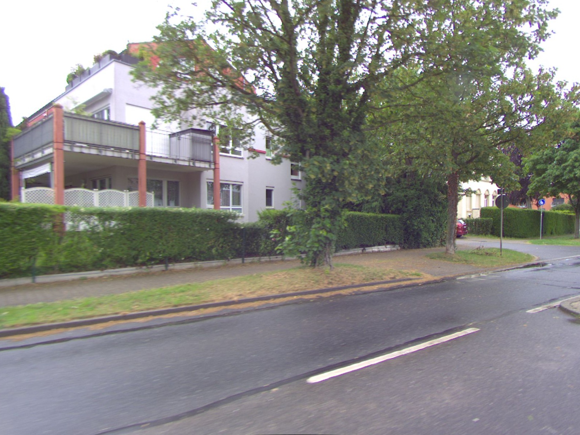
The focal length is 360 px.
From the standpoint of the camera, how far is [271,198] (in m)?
21.2

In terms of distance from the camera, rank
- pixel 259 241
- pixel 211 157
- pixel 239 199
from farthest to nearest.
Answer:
1. pixel 239 199
2. pixel 211 157
3. pixel 259 241

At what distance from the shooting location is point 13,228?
7.86m

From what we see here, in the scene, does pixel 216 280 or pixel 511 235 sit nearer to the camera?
pixel 216 280

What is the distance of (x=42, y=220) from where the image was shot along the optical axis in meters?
8.17

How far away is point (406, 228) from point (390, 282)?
968 cm

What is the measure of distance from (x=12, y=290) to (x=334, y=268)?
6.98 m

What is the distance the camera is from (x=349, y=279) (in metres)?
8.88

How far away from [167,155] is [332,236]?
8003 millimetres

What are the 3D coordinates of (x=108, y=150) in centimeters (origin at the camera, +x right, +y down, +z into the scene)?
(-621, -220, 1244)

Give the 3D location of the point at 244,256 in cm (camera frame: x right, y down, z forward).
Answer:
(-150, 126, 1190)

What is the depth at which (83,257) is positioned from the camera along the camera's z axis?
8.83 m

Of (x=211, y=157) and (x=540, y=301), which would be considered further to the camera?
(x=211, y=157)

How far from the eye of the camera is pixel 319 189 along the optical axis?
9.31 m

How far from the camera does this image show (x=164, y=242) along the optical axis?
33.0ft

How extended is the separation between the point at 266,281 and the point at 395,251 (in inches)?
351

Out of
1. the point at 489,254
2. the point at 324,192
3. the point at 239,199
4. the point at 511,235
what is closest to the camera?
the point at 324,192

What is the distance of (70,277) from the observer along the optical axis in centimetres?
856

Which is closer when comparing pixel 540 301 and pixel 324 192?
pixel 540 301

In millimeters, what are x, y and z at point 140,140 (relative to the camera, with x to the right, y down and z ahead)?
(-5413, -2702, 13143)

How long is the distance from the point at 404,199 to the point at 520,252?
5.55 meters

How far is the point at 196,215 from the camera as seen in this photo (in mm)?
10675

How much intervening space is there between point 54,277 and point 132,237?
1.92 m
